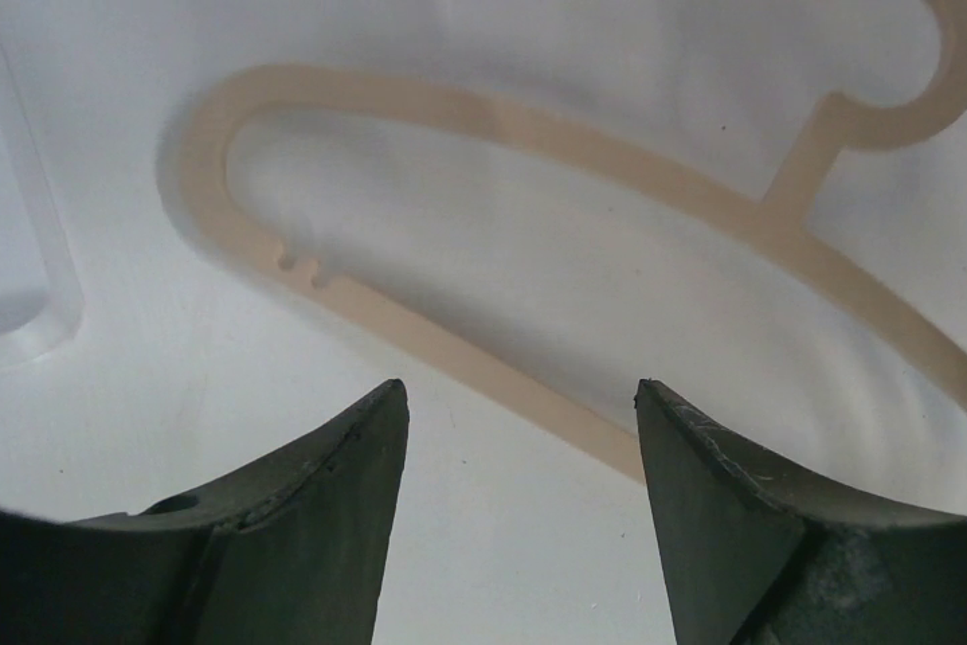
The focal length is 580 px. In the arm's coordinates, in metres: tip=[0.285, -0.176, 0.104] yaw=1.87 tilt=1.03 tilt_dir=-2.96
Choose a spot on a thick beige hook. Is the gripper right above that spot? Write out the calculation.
Thick beige hook: pixel (846, 124)
Spot straight below the gripper: (478, 398)
Gap right in the picture ≈ 0.187 m
Gap up in the picture ≈ 0.138 m
Picture right, in the arm's axes = (cos(yaw), sin(yaw)) = (cos(1.87), sin(1.87)) = (-0.295, 0.956)
Picture up, in the arm's axes = (-sin(yaw), cos(yaw)) = (-0.956, -0.295)
Move = gap right × picture right + gap up × picture up = 0.187 × (-0.295, 0.956) + 0.138 × (-0.956, -0.295) = (-0.187, 0.138) m
Goal = tip + move = (0.285, -0.176) + (-0.187, 0.138) = (0.098, -0.038) m
Length of the move = √((-0.187)² + 0.138²) = 0.232 m
Lined up (within 0.02 m)? 0.232 ≥ 0.02, so no
